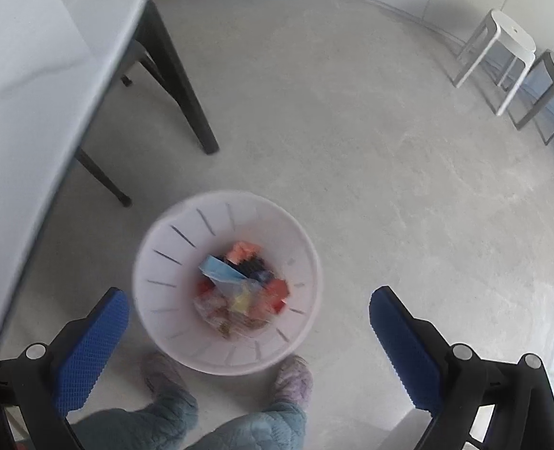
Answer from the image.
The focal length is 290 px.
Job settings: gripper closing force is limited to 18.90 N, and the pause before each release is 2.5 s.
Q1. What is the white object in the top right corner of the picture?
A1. It is a stool.

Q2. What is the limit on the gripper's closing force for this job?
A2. The gripper's closing force is limited to 18.90 N.

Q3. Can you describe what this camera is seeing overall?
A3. The camera looks down at a grey floor, where a round white container with some colourful, crumpled items in it stands near a person's feet. A pale tabletop with dark legs runs along the left side, and a white stool is in the top right. Two blue gripper pads on black mounts reach in from the lower left and lower right.

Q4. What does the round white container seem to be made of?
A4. It seems to be made of plastic.

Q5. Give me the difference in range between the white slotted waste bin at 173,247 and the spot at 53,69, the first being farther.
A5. 24.3cm

